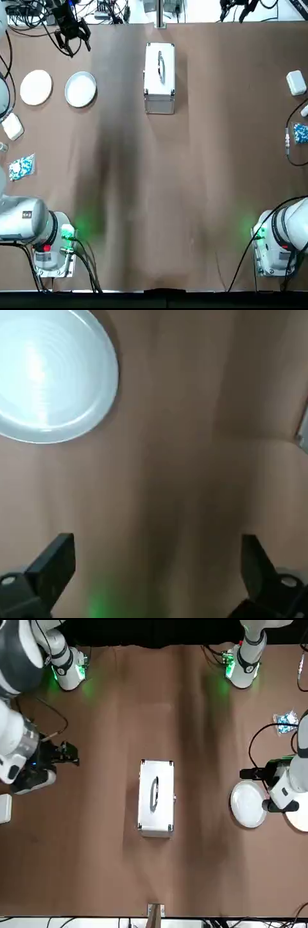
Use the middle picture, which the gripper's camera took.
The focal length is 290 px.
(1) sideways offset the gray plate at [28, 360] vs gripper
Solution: left: 16.4 centimetres
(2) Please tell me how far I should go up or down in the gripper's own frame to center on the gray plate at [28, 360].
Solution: up: 12.8 centimetres
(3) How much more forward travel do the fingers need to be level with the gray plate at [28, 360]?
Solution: about 18.6 centimetres
